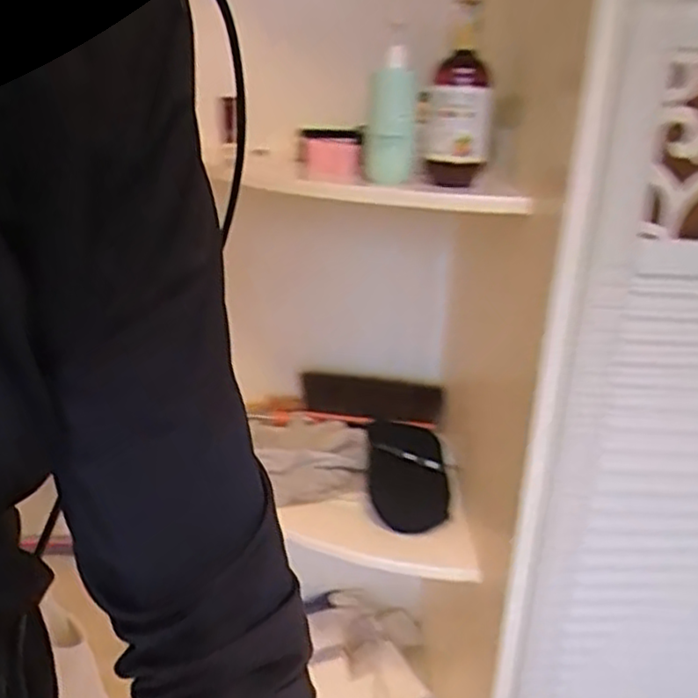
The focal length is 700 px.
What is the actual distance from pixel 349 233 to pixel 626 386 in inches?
22.46

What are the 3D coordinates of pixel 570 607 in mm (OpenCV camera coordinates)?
(271, 315, 853)

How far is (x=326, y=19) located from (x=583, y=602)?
33.47 inches

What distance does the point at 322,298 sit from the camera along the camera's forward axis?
4.028 ft

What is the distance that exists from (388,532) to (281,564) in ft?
2.50

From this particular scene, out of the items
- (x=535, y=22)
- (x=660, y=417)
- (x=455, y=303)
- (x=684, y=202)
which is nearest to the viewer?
(x=684, y=202)

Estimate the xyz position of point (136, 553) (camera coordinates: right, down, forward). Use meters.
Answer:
(-0.083, 0.080, 0.275)

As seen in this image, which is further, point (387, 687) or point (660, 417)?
point (387, 687)

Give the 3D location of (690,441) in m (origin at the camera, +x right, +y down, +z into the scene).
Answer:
(0.370, 0.101, 0.757)

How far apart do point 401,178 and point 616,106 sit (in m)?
0.29

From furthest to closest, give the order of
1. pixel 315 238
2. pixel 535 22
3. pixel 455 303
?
pixel 455 303 → pixel 315 238 → pixel 535 22

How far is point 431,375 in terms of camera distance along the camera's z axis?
127.9 centimetres

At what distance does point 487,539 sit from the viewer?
1.32 m

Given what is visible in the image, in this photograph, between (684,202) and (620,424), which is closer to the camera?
(684,202)

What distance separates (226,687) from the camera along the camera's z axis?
0.27 meters

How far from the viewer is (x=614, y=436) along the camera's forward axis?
2.551 ft

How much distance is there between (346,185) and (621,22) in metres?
0.41

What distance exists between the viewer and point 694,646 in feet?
3.00

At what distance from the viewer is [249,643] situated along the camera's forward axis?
0.889ft

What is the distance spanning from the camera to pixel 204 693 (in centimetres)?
27.1

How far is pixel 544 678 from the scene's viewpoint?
89.9cm

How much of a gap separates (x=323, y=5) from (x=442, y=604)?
114.8 cm
